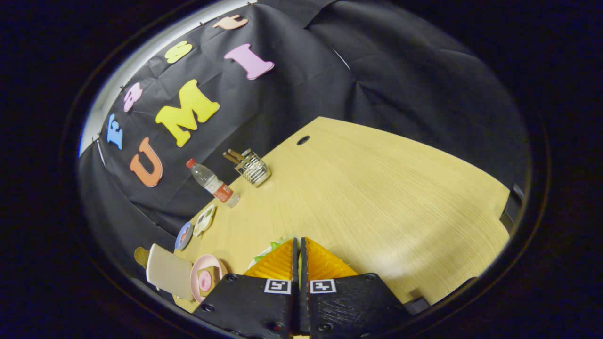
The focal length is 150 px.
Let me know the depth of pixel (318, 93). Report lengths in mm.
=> Approx. 763 millimeters
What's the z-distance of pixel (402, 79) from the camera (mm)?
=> Approx. 421 millimeters
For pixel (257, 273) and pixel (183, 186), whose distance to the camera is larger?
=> Pixel (183, 186)
